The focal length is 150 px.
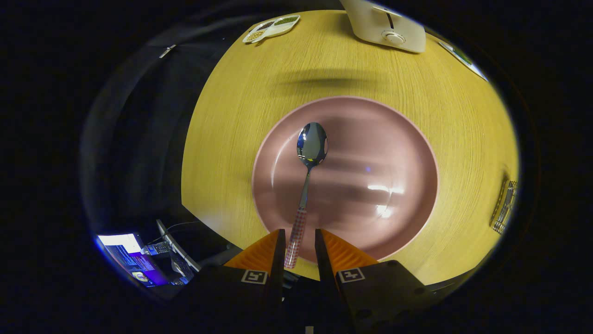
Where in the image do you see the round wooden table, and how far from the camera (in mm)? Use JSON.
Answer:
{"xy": [232, 139], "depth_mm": 242}

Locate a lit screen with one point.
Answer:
(131, 260)

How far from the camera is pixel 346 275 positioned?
0.204 feet

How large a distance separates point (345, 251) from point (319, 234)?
0.038 metres

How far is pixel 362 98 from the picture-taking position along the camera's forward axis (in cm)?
13.0

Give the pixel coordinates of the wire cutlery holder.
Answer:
(505, 206)

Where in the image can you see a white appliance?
(387, 26)

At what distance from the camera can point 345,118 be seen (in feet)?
0.517

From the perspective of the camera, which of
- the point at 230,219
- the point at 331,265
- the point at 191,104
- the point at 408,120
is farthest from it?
the point at 191,104

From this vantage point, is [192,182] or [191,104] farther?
[191,104]

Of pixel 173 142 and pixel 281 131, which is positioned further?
pixel 173 142

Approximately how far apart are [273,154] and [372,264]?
0.545ft

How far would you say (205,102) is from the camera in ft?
0.934

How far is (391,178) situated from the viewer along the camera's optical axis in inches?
5.66

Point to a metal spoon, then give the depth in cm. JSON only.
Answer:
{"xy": [312, 145], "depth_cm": 16.8}

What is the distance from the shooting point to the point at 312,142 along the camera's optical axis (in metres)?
0.167

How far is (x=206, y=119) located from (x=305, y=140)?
26.0 cm

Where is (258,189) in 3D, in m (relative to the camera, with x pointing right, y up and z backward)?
(-0.052, -0.024, -0.182)

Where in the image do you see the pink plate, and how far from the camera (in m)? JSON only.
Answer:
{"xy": [407, 139], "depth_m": 0.126}

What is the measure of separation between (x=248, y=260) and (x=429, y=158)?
0.607 ft

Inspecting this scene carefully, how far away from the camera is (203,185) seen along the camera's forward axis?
0.282 metres

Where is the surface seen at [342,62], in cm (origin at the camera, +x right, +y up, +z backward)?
(6.3, 19.0, -16.2)

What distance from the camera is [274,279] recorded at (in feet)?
0.215
